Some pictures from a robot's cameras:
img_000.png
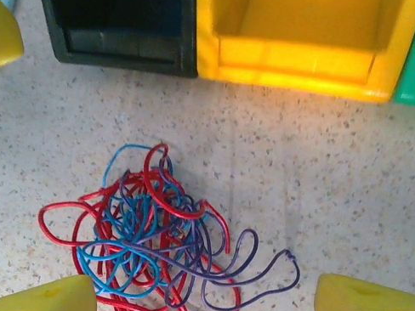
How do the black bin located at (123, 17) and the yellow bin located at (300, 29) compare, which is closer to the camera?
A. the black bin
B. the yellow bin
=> B
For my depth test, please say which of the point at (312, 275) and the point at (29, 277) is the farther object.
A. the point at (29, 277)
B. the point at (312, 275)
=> A
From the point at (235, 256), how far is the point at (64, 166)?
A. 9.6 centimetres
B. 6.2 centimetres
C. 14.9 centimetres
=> C
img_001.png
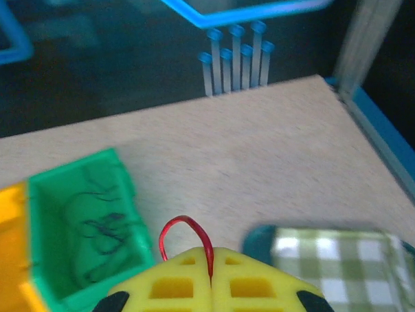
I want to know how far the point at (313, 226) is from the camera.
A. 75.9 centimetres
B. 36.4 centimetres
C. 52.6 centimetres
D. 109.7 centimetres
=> B
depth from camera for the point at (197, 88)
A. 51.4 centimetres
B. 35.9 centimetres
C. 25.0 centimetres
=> A
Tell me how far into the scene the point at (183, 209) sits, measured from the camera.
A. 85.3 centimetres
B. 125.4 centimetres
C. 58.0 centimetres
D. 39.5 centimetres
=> D
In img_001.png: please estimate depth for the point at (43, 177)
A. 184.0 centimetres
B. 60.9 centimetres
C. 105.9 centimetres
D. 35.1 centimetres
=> D
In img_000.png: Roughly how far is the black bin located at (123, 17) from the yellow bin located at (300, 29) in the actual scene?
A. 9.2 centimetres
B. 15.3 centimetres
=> B
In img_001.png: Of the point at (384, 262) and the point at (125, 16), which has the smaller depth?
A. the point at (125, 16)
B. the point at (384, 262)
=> B
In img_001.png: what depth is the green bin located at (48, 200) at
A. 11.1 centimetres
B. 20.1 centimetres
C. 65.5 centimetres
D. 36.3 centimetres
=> D
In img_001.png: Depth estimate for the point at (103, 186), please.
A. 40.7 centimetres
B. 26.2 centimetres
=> A
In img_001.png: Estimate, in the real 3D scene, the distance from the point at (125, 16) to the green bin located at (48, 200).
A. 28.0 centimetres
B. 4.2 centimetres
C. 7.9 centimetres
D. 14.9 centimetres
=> A
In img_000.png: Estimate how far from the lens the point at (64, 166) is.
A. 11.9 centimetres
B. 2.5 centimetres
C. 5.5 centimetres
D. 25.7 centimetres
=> D
